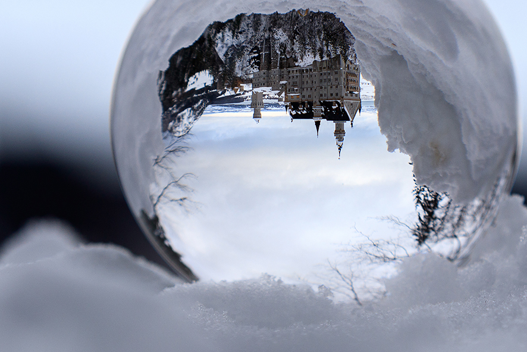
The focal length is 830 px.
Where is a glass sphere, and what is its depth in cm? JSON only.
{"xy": [313, 105], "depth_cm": 16.0}
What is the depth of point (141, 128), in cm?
17.1
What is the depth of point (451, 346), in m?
0.150
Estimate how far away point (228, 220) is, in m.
0.161
